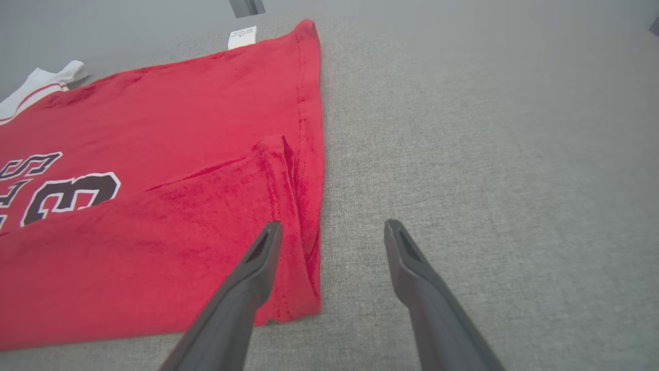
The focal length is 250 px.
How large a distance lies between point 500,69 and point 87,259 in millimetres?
287

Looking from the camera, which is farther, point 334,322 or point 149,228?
point 149,228

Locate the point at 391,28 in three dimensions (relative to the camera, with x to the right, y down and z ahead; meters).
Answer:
(0.056, -0.162, 0.226)

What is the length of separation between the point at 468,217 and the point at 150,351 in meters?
0.164

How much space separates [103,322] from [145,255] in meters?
0.037

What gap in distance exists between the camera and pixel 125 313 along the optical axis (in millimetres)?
123

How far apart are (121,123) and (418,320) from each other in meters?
0.248

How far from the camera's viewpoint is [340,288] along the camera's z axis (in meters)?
0.115

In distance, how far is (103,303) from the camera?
127mm

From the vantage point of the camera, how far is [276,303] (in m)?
0.115

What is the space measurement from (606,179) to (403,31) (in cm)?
18.5

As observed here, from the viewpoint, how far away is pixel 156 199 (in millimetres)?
145

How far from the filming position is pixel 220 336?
6.1cm

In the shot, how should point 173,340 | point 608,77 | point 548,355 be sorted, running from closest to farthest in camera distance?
point 548,355, point 173,340, point 608,77

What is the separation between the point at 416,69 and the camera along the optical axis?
18.5 cm

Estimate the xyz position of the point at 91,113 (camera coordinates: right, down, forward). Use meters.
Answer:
(-0.210, -0.083, 0.217)

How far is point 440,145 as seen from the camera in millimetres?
145

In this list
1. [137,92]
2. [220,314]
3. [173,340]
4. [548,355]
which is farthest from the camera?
[137,92]

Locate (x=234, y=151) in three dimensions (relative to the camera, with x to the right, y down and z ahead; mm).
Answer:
(-60, -35, 160)

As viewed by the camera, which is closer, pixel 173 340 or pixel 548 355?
pixel 548 355

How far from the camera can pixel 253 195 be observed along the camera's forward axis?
0.138 m

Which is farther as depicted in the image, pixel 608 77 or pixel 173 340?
pixel 608 77

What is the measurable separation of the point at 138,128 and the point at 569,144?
283mm
